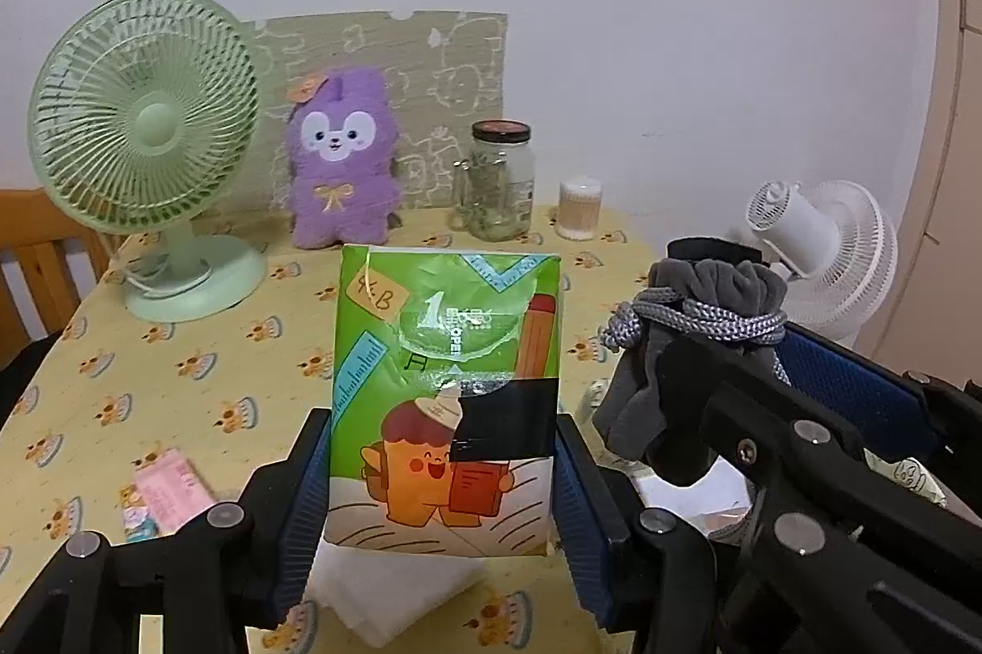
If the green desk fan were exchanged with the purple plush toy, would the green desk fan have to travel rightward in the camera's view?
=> yes
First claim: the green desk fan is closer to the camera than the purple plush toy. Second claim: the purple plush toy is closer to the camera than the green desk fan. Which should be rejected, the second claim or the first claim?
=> the second claim
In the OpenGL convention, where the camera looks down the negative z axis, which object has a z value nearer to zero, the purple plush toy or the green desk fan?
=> the green desk fan
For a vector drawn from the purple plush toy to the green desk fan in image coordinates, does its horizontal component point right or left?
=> left
